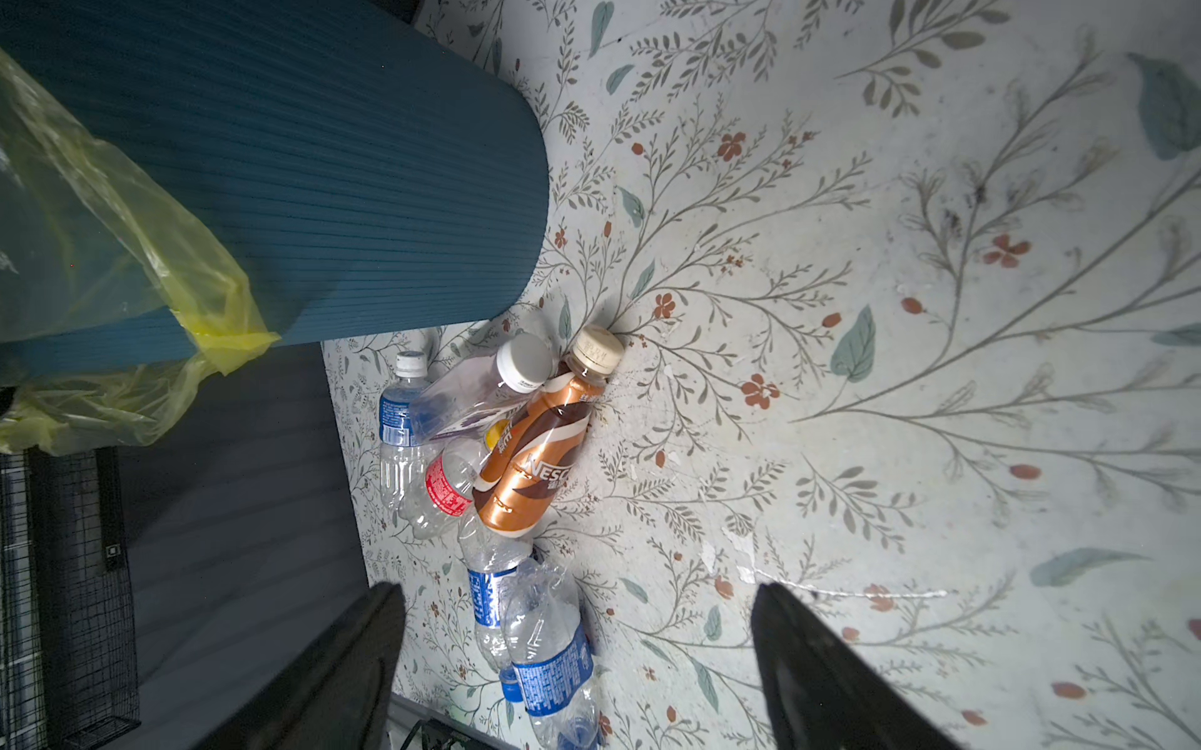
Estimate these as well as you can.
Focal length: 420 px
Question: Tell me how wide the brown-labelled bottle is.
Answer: About 5.0 centimeters

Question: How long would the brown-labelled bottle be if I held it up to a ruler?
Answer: About 16.4 centimeters

